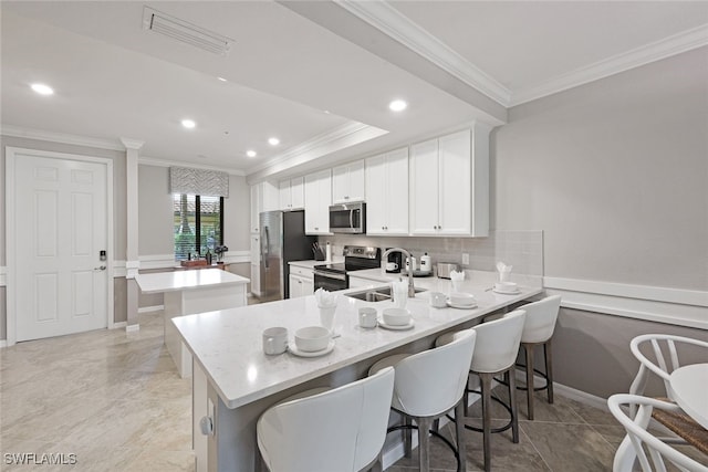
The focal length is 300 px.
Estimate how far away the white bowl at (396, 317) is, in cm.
155.6
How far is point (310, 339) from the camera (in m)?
1.24
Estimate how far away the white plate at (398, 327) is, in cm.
154.1
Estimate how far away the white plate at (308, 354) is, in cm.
122.8
